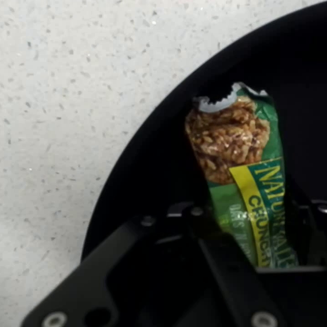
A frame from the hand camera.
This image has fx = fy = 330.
Of pixel [286, 143] and the green granola bar @ [235, 141], which has the smaller depth?
A) pixel [286, 143]
B) the green granola bar @ [235, 141]

B) the green granola bar @ [235, 141]

Give the depth of pixel [284, 238] relative to the camera.
A) 0.15 m
B) 0.08 m

A) 0.15 m

Find the distance between pixel [51, 131] and the camera.
A) 0.02 m
B) 0.19 m
C) 0.09 m
D) 0.04 m

B) 0.19 m

